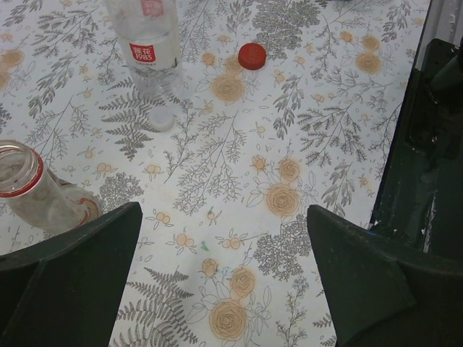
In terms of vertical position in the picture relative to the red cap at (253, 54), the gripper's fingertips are further down.
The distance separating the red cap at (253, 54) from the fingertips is 0.319 m.
